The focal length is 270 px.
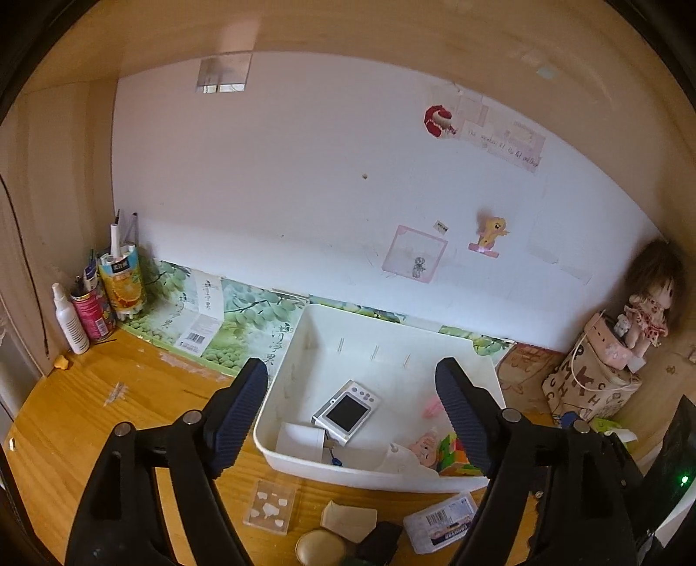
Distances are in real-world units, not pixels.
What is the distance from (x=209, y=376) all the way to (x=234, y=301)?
0.433 ft

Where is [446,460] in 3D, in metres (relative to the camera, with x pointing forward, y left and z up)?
(0.272, -0.123, -0.214)

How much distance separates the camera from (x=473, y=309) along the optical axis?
377 millimetres

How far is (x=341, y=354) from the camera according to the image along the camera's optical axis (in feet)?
1.43

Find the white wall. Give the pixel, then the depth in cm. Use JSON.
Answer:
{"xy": [283, 196], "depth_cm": 31.9}

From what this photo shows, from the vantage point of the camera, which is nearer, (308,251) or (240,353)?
(308,251)

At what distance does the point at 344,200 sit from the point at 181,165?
0.811 feet

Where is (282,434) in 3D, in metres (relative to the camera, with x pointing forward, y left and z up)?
(0.271, 0.076, -0.166)

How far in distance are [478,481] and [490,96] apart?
1.467 ft

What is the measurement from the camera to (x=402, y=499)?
250 mm

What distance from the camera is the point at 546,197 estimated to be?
0.27 metres

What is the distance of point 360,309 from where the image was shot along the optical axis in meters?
0.40

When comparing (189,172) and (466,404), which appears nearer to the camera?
(466,404)

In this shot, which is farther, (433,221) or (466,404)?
(433,221)

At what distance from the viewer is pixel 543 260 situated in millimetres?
320

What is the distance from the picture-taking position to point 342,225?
0.33m

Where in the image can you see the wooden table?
(131,405)

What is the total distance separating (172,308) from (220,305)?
114 mm

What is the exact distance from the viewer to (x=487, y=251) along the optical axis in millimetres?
327
